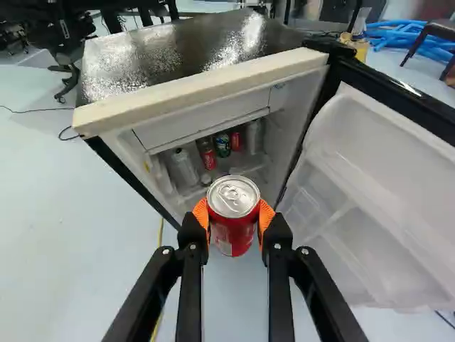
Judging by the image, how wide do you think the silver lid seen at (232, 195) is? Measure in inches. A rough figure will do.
That'd be about 2 inches.
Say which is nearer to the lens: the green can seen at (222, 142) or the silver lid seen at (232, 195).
Going with the silver lid.
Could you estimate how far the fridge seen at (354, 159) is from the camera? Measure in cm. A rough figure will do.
36 centimeters or so.
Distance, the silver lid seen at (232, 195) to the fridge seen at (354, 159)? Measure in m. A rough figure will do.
I get 0.32 meters.
